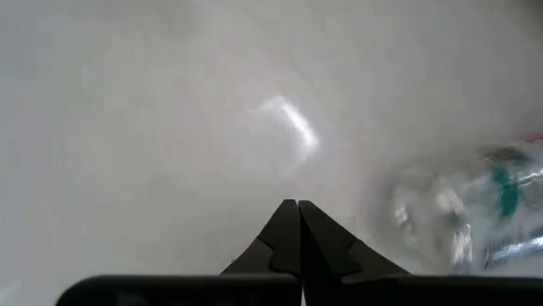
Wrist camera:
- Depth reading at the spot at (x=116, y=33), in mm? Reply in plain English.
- Measured from the camera, the spot at (x=116, y=33) is 186mm away.
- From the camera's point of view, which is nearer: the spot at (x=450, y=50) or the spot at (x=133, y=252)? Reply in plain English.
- In the comparison between the spot at (x=450, y=50) and the spot at (x=133, y=252), the closer to the camera is the spot at (x=133, y=252).
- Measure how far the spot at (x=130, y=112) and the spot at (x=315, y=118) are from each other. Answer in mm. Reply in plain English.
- The distance separating the spot at (x=130, y=112) and the spot at (x=315, y=118) is roughly 102mm.
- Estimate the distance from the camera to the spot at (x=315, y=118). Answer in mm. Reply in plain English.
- From the viewpoint of this photo, the spot at (x=315, y=118) is 168mm away.
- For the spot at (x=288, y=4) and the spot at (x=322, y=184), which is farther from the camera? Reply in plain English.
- Of the spot at (x=288, y=4) and the spot at (x=322, y=184), the one sitting further away is the spot at (x=288, y=4).
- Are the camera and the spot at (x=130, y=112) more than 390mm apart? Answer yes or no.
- No.
